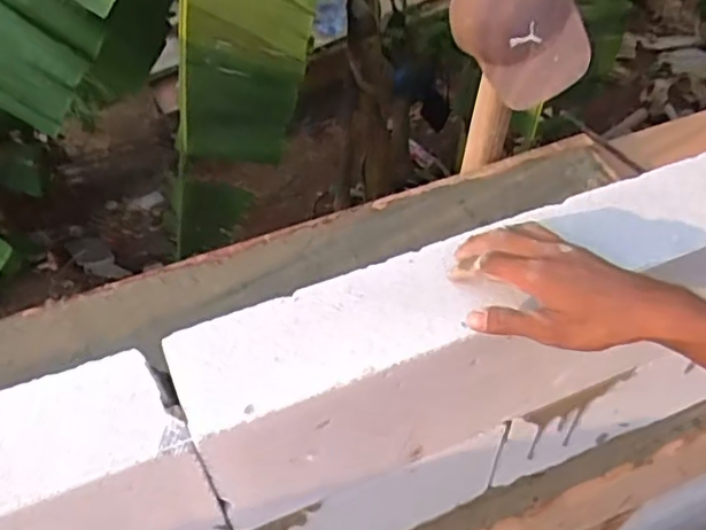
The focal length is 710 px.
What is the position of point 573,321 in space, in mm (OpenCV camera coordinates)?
(159, 41, 503)

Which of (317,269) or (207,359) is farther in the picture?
(317,269)

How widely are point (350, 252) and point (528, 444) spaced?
518mm

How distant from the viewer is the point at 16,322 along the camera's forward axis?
3.765 ft

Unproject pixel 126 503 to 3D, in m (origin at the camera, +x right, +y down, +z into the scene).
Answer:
(-0.171, 0.181, 0.535)

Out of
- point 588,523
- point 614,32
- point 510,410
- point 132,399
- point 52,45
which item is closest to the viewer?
point 132,399

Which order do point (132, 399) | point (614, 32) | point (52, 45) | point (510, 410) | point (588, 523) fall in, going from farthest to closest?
point (614, 32), point (52, 45), point (588, 523), point (510, 410), point (132, 399)

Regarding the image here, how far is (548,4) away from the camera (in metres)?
1.10

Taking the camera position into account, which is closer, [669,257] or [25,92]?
[669,257]

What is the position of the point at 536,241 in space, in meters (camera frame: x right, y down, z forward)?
(0.143, -0.018, 0.548)

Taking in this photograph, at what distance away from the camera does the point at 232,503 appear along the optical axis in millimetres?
609

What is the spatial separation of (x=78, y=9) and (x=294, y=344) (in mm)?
1587

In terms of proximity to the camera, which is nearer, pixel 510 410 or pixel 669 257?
pixel 669 257

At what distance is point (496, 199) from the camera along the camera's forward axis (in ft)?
4.22

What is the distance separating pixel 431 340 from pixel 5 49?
1.74 m

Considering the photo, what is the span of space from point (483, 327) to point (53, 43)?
168.1cm

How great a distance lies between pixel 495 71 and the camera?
1165mm

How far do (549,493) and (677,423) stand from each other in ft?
0.71

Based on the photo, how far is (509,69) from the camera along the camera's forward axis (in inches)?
45.76

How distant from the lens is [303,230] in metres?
1.24

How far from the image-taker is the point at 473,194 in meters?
1.28

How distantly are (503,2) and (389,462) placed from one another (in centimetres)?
75.5

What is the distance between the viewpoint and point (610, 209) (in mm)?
646
